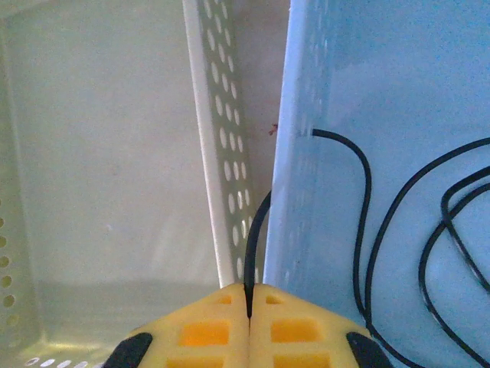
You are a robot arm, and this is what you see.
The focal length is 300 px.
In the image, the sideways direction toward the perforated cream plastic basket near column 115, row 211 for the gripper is left.
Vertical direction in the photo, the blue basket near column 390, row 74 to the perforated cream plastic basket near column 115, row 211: down.
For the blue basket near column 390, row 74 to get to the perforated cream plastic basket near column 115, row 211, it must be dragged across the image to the left.
